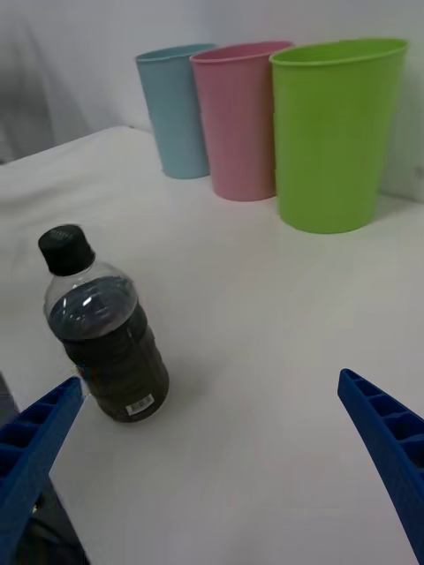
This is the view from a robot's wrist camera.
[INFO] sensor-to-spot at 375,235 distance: 49.3cm
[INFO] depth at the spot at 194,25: 71.3cm
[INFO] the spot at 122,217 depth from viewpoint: 63.7cm
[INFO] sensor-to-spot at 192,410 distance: 32.0cm
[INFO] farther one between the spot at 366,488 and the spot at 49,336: The spot at 49,336
